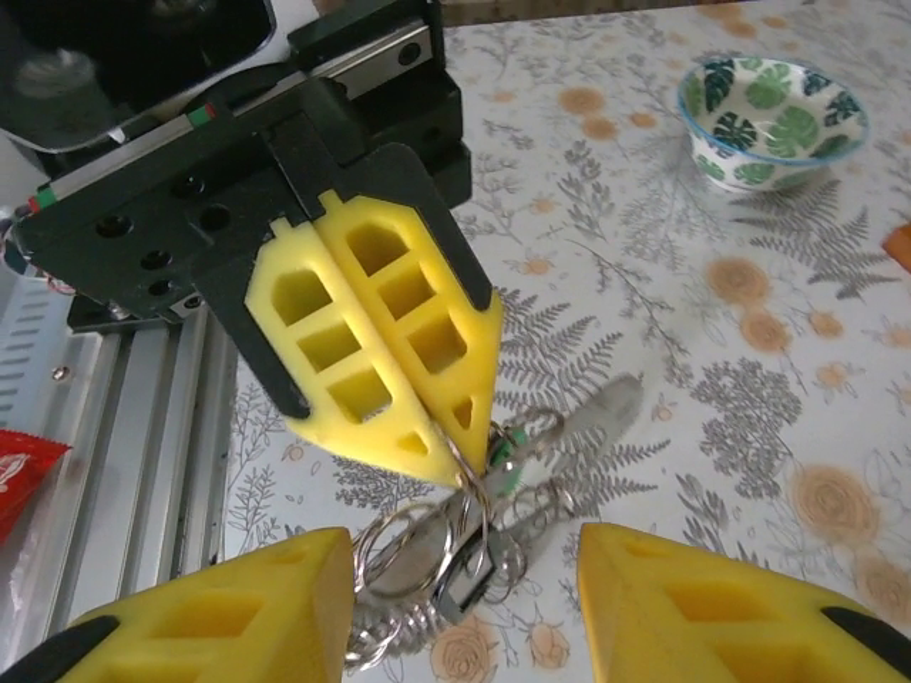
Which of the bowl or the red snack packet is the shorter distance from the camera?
the red snack packet
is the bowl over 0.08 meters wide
yep
